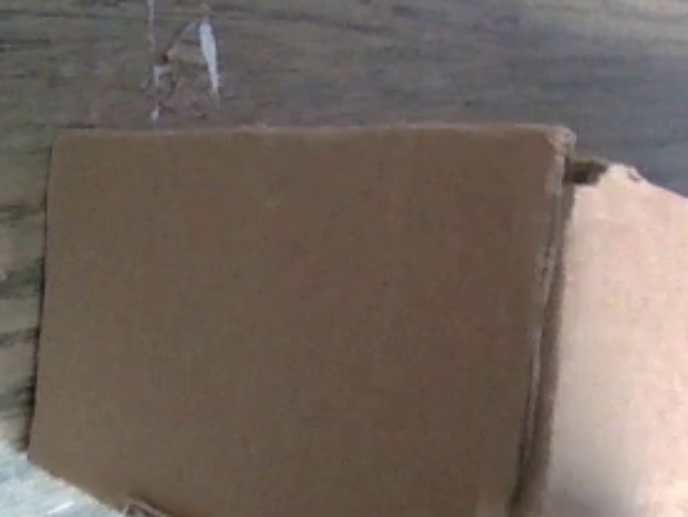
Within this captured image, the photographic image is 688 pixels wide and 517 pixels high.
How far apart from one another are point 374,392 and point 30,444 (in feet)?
0.251

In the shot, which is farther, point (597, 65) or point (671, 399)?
point (597, 65)

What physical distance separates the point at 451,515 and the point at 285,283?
0.110 feet

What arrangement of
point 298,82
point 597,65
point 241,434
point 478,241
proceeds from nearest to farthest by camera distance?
1. point 478,241
2. point 241,434
3. point 298,82
4. point 597,65

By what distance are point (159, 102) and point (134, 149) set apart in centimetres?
2.8

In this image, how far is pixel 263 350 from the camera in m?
0.111

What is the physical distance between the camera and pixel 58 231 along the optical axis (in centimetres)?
14.8

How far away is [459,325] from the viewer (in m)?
0.090

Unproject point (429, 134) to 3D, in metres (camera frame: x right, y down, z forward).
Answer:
(0.008, -0.012, 0.095)

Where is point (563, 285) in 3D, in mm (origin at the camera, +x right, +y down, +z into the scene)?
(19, 2, 85)

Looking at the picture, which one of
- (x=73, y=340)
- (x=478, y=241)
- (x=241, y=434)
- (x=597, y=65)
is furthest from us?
(x=597, y=65)

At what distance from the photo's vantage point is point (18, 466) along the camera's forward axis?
15.2 cm

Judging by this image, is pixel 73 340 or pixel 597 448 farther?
pixel 73 340

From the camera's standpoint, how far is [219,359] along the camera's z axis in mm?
117

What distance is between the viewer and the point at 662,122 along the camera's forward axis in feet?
0.854

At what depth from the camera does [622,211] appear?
91 millimetres

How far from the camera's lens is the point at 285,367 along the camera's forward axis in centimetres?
10.7

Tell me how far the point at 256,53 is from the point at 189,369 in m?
0.070

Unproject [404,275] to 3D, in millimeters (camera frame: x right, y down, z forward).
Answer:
(6, 2, 96)

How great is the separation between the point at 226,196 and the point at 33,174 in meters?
0.044

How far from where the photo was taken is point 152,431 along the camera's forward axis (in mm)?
127

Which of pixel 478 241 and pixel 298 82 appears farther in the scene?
pixel 298 82
